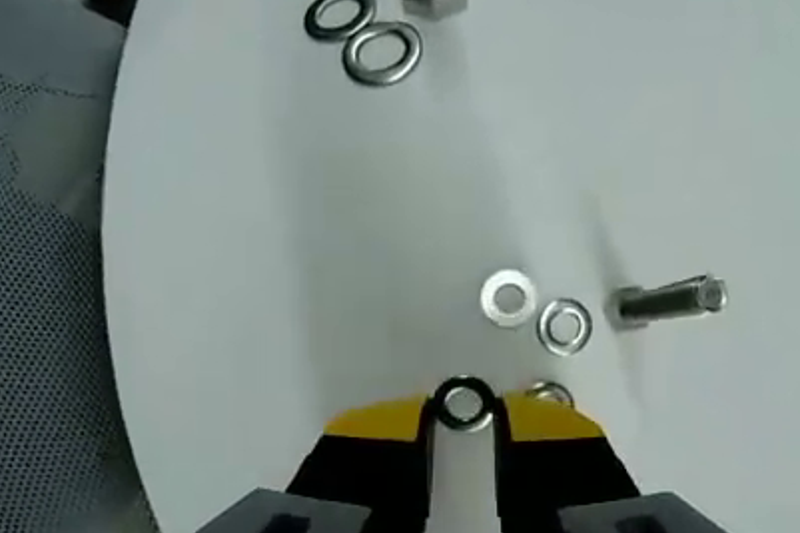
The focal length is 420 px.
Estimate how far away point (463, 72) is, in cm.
17.3
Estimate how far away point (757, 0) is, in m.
0.178
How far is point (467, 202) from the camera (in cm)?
15.7
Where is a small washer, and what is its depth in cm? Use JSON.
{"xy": [563, 308], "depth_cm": 14.3}
